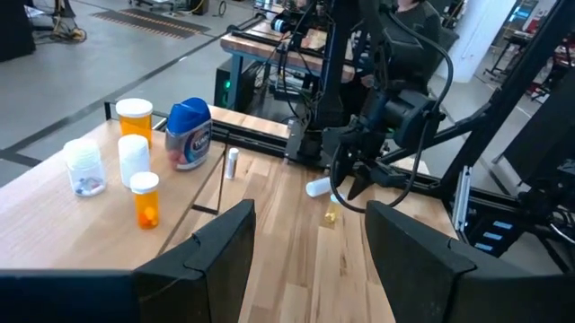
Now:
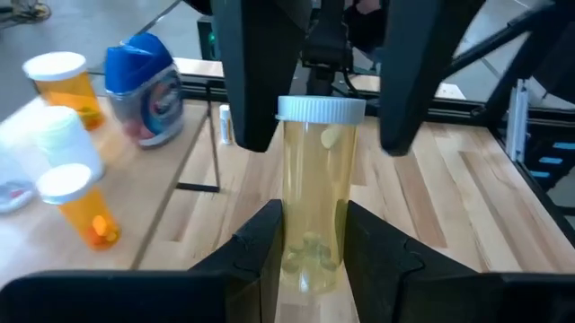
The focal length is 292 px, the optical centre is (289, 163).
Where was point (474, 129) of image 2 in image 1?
[430, 200]
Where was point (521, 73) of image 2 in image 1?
[466, 161]
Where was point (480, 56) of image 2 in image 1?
[437, 143]
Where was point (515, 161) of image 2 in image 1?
[457, 230]
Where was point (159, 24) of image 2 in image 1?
[181, 63]
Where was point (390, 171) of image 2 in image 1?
[355, 223]
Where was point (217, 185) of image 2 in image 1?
[217, 208]
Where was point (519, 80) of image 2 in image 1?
[465, 166]
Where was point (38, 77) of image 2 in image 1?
[123, 114]
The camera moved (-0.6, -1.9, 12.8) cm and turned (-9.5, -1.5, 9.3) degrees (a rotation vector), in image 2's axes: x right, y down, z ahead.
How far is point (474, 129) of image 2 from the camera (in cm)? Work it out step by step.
Match in image 1: (430, 200)
Lens distortion: small
Corrected for the turn = (430, 200) rotated by (9.5, 1.5, -9.3) degrees = (440, 128)
Parallax in x = 440 - 474 = -34 px
Pixels from centre = 440 - 289 = 151 px
Depth = (focal length × move right - pixels from centre × move ahead) / parallax = (292 × (-0.6) - 151 × 12.8) / (-34) = (-175.2 - 1932.8) / (-34) = -2108 / (-34) = 62.0 cm
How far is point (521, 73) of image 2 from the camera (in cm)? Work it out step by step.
Match in image 1: (466, 161)
Lens distortion: small
Corrected for the turn = (466, 161) rotated by (9.5, 1.5, -9.3) degrees = (474, 81)
Parallax in x = 474 - 521 = -47 px
Pixels from centre = 474 - 289 = 185 px
Depth = (focal length × move right - pixels from centre × move ahead) / parallax = (292 × (-0.6) - 185 × 12.8) / (-47) = (-175.2 - 2368) / (-47) = -2543.2 / (-47) = 54.1 cm
